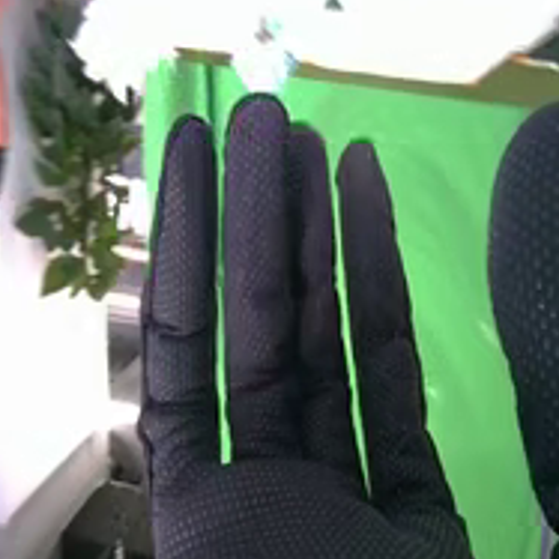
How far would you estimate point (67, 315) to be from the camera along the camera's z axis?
10.351 feet

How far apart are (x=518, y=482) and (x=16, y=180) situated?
3.218m

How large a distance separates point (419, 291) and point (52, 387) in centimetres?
311.9

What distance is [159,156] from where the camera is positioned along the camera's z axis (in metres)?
1.287

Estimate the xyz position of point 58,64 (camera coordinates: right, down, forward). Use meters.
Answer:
(-1.498, -0.824, 2.406)

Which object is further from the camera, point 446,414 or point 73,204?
point 73,204

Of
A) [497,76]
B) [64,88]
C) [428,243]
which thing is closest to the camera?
[497,76]

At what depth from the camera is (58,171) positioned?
2.571 meters

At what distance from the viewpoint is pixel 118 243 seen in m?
2.854

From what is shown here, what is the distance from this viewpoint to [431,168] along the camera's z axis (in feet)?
3.406

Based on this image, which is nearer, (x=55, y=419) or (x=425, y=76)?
(x=425, y=76)

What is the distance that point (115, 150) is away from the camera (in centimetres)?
265.2

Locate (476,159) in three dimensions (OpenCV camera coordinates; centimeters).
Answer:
(62.7, -21.4, 102.5)

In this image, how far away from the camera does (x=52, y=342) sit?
9.831 feet

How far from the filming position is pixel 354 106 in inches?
42.02

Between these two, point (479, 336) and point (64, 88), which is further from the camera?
point (64, 88)

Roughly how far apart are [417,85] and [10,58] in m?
2.938

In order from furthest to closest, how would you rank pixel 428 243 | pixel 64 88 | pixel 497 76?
1. pixel 64 88
2. pixel 428 243
3. pixel 497 76

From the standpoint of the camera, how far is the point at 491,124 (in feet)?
3.315

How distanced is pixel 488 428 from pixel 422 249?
442 millimetres

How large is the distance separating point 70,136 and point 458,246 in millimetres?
2568

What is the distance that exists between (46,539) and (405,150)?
3.323 m

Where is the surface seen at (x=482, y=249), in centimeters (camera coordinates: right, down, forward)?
(66.5, -5.5, 105.4)
